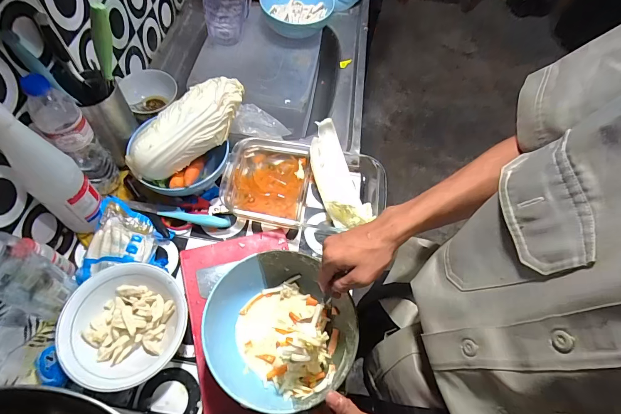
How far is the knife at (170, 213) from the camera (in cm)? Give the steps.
Edge pixels: (130, 208), (232, 222)
Real size across the line of sight ≈ 18.0 cm
Size in pixels = √((232 - 130)² + (222 - 208)²) = 103 px
Focal length ≈ 330 px
Depth = focal length × real size / size in pixels = 330 × 18.0 / 103 = 57.7 cm
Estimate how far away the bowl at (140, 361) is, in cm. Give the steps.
Edge pixels: (55, 328), (186, 327)
Real size across the line of sight ≈ 18.8 cm
Size in pixels = √((186 - 55)² + (328 - 327)²) = 131 px
Depth = focal length × real size / size in pixels = 330 × 18.8 / 131 = 47.4 cm
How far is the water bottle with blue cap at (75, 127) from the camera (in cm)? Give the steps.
Edge pixels: (20, 80), (120, 180)
Real size across the line of sight ≈ 21.9 cm
Size in pixels = √((120 - 20)² + (180 - 80)²) = 141 px
Depth = focal length × real size / size in pixels = 330 × 21.9 / 141 = 51.3 cm
